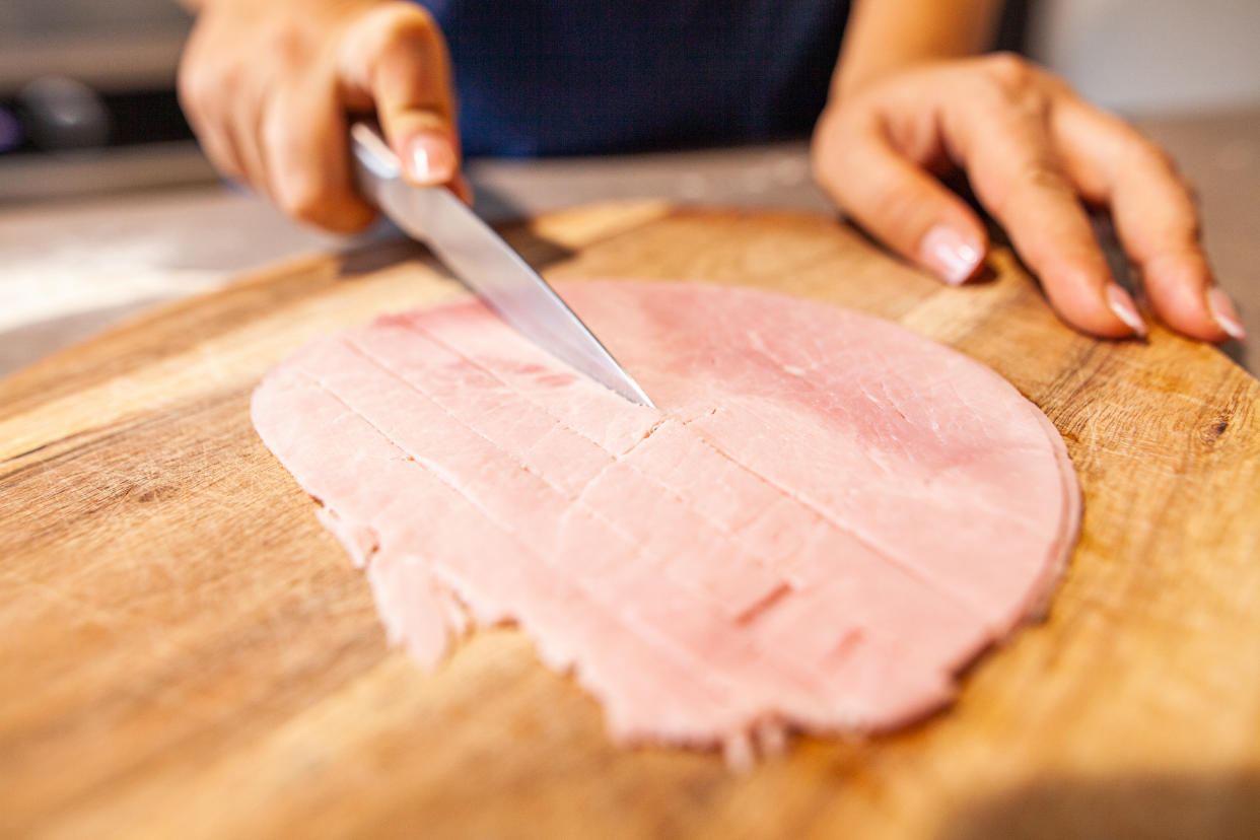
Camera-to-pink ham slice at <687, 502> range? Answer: about 183 mm
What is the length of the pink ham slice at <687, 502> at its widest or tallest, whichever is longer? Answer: about 147 mm
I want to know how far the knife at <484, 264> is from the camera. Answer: about 241 mm
